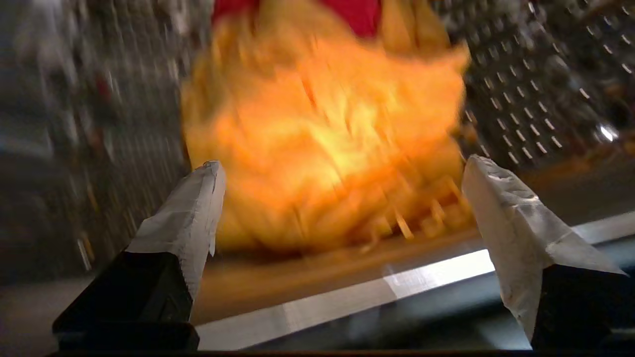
Tell me how far into the scene pixel (130, 49) sits, measured from the camera. Report lengths in cm. -> 26.1
From where this photo was taken, how far away is pixel (533, 17)? Report lengths in cm. -> 26.3
Please report the distance between the lens and pixel (475, 131). Report lengths in cm. -> 27.2
distance from camera to pixel (537, 55)? Report lengths in cm. -> 25.6
Which is further into the scene, pixel (513, 28) or pixel (350, 234)? -> pixel (513, 28)
Give me the depth of pixel (170, 70). Report lengths in cm. -> 26.9
